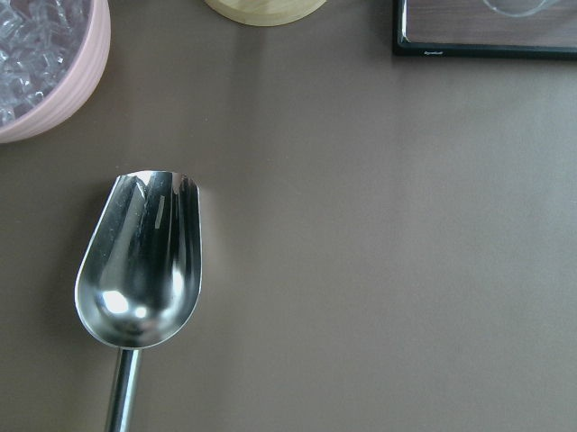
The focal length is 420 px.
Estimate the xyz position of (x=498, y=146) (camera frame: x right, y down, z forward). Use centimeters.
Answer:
(18.5, -6.1, 37.0)

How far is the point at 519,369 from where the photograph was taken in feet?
1.183

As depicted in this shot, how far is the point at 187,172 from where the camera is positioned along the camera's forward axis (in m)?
0.370

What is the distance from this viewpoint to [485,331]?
362 millimetres

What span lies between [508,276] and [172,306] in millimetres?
290

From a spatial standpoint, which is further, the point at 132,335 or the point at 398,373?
the point at 398,373

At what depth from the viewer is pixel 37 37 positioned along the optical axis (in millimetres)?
325

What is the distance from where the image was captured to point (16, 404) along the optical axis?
14.16 inches

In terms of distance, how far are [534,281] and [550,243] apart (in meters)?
0.036

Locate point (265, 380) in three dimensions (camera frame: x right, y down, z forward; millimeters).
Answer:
(-21, 144, 361)

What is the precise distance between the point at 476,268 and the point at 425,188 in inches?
3.27

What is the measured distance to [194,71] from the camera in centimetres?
37.5

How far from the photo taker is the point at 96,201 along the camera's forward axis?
36.9 cm

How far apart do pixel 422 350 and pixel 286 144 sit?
21.6 centimetres

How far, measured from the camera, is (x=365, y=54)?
375 mm

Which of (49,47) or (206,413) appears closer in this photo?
(49,47)

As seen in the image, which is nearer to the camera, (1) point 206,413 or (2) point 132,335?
(2) point 132,335
